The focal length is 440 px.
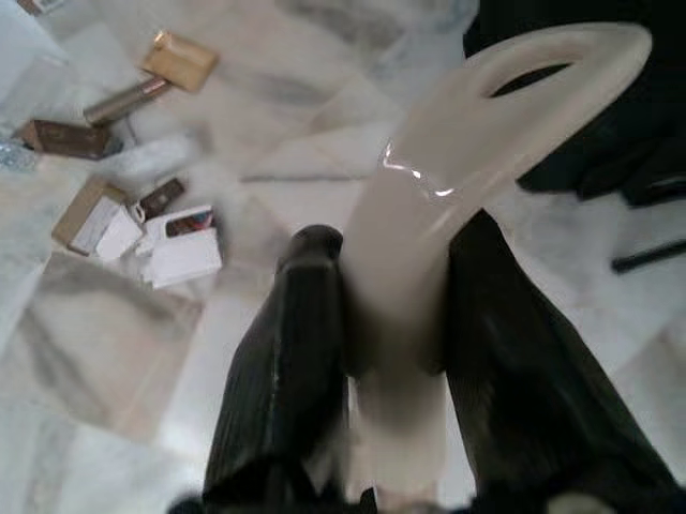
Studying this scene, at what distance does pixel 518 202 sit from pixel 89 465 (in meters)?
0.829

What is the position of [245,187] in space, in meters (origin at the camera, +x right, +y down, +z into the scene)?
(-0.177, -0.118, 0.795)

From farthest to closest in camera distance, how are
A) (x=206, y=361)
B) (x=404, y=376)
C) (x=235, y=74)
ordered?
(x=235, y=74)
(x=206, y=361)
(x=404, y=376)

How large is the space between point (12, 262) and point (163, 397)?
40.8cm

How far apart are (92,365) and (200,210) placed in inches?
12.78

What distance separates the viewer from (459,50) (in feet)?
2.705

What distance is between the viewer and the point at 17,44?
927 millimetres

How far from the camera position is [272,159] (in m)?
0.807

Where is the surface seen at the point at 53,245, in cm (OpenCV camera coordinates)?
(-54.4, -1.1, 80.9)

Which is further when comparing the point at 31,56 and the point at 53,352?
the point at 31,56

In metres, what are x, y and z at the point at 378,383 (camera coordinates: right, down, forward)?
(0.007, 0.024, 0.077)

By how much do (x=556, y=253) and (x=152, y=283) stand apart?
2.274ft

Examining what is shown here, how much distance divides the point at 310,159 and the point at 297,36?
0.266m

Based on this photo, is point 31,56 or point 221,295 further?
point 31,56

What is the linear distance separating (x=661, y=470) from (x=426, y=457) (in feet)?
0.152

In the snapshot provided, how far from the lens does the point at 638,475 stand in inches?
2.67

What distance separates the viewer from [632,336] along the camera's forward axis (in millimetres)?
664

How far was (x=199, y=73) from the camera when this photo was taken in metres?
0.851

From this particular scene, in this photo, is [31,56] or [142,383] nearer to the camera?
[142,383]

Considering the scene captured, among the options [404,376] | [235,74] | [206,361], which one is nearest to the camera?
[404,376]

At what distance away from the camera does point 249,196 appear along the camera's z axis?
79.0cm

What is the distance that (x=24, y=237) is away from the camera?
0.821 m

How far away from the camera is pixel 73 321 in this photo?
764 millimetres
